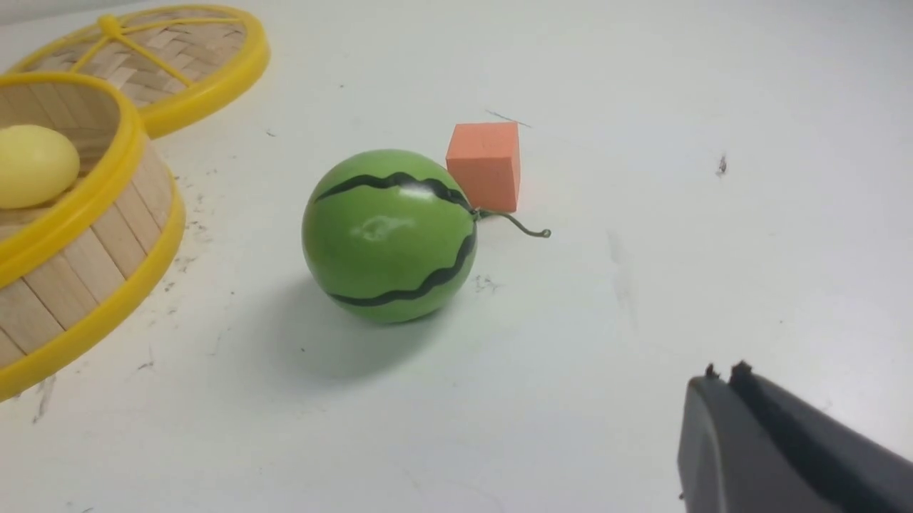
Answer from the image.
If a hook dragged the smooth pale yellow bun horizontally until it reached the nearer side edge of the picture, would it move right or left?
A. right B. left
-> B. left
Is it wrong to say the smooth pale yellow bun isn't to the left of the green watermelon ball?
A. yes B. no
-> A. yes
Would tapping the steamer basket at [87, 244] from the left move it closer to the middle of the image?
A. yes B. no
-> A. yes
